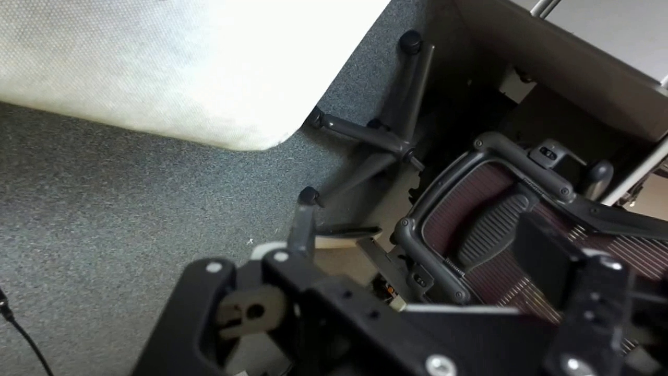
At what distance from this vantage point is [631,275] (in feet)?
0.36

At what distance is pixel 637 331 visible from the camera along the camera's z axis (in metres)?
0.11

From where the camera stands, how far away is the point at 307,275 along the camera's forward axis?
0.10 metres

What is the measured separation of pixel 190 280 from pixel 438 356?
0.07 m

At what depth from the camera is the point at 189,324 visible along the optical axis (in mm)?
87

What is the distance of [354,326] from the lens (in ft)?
0.27

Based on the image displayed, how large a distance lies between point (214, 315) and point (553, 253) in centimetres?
11.3

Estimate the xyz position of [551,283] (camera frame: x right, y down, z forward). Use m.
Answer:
(0.075, 0.033, 0.134)

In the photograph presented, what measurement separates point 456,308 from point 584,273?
0.04 metres

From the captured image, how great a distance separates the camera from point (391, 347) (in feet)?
0.24

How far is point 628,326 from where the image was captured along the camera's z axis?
8.9cm

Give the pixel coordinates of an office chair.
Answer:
(485, 219)

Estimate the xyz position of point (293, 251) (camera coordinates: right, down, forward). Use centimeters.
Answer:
(-1.4, 2.0, 12.2)

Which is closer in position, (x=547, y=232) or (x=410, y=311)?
(x=410, y=311)

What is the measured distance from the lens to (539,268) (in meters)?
0.14
